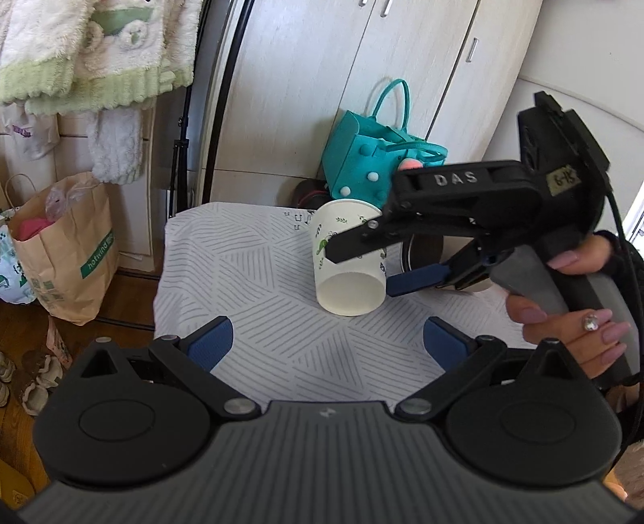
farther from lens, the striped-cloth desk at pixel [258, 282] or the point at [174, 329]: the striped-cloth desk at pixel [258, 282]
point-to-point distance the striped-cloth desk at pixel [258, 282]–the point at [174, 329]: 8 centimetres
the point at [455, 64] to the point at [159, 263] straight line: 128 centimetres
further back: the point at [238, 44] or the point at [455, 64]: the point at [455, 64]
